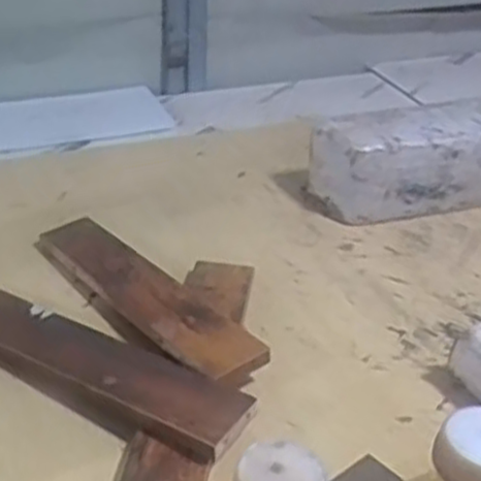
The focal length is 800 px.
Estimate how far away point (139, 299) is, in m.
0.753
